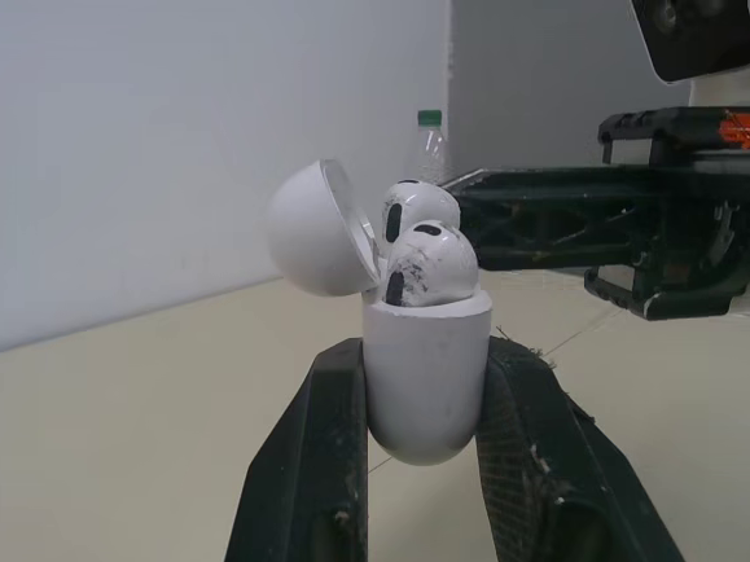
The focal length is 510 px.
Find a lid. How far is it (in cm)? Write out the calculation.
Location: (320, 236)
Endpoints: (290, 179), (348, 295)
Apparent size = sqrt((348 - 290)**2 + (295 - 179)**2) = 130 px
True size ~ 2.1 cm
Depth = focal length * true size / apparent size = 510 * 2.1 / 130 = 8.2 cm
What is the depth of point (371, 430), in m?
0.085
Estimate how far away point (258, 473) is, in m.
0.065
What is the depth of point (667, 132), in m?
0.120
